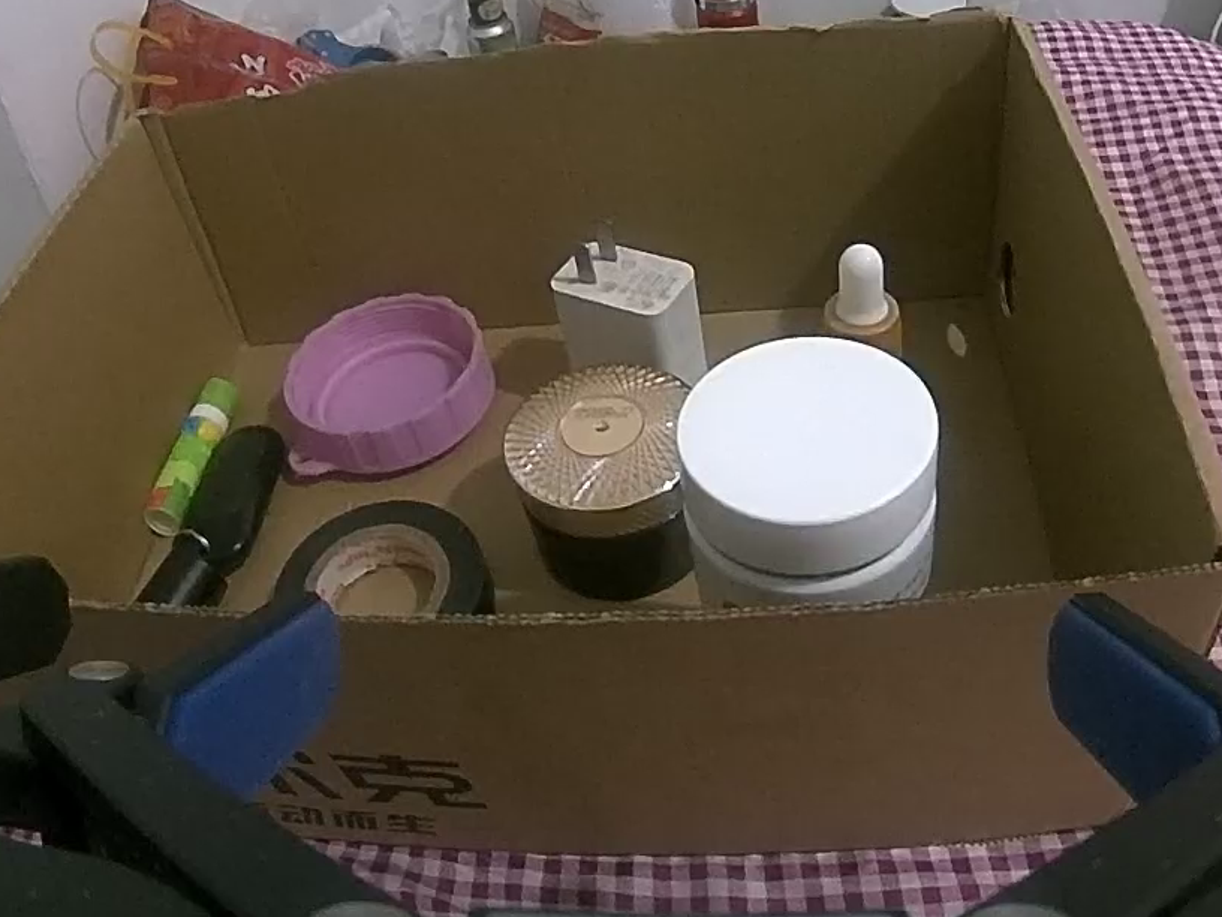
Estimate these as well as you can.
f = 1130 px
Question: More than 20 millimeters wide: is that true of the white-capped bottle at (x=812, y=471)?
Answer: Yes.

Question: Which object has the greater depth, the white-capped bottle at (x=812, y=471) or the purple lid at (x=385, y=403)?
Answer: The purple lid.

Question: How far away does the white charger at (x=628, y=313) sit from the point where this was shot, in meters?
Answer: 0.316 meters.

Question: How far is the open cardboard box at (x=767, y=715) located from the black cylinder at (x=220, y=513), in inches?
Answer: 7.4 inches.

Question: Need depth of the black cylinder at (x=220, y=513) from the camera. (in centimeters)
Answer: 31.2 centimeters.

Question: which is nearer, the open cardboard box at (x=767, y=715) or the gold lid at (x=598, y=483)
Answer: The open cardboard box.

